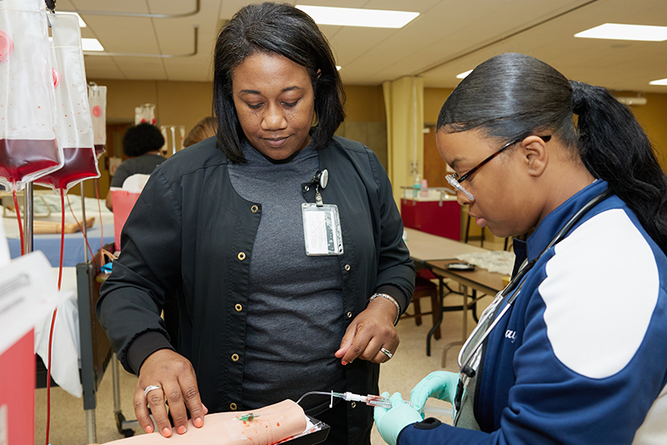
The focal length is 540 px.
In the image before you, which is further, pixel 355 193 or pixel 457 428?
pixel 355 193

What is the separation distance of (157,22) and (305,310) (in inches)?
214

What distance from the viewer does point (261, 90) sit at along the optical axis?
3.49 feet

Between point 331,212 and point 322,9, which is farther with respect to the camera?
point 322,9

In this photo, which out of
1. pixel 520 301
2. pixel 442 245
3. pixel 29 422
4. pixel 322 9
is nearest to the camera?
pixel 29 422

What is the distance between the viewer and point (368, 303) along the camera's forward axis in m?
1.20

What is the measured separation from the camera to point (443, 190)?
19.1 ft

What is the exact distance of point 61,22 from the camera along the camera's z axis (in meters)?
1.04

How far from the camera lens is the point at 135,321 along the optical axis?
98 cm

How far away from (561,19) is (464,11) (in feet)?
3.42

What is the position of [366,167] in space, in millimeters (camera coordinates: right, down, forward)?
(79, -128, 1282)

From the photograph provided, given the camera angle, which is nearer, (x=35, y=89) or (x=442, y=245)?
(x=35, y=89)

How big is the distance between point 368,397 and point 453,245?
3.43 meters

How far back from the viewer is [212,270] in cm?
108

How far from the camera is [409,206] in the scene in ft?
20.5

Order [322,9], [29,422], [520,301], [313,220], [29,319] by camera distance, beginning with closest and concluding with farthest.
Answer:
1. [29,319]
2. [29,422]
3. [520,301]
4. [313,220]
5. [322,9]

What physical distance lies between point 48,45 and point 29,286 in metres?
0.64

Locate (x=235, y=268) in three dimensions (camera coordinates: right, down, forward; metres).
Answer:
(-0.19, 0.09, 1.07)

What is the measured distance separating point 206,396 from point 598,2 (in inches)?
205

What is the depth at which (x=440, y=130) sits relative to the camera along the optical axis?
867 mm

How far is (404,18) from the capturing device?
220 inches

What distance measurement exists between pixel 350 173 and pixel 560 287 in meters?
0.66

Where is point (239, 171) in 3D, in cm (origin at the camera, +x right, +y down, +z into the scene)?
(-20, -11, 116)
